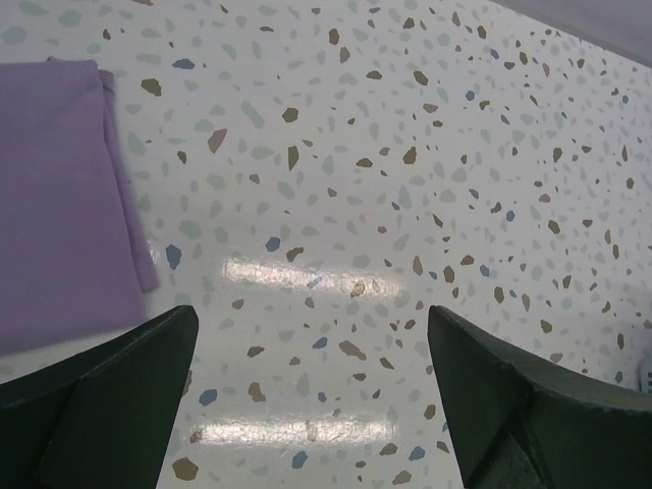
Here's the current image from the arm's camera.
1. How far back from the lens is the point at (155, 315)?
Roughly 33.2 cm.
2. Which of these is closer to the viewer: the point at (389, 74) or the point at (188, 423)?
The point at (188, 423).
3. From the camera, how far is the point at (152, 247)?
Roughly 34.0 cm.
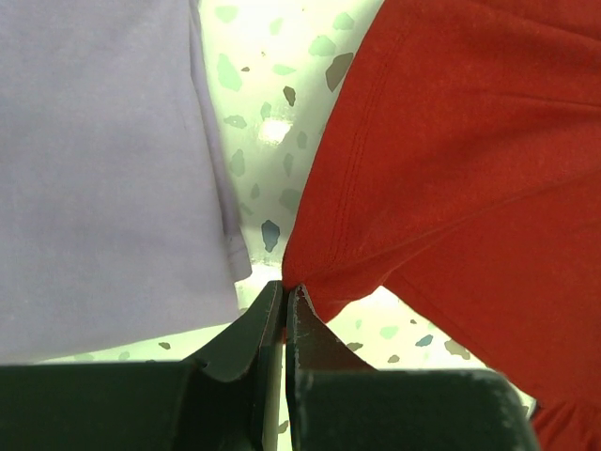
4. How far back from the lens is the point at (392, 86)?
Roughly 23.0 cm.
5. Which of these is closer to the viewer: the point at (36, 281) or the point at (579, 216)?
The point at (36, 281).
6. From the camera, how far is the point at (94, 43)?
Roughly 18.2 cm.
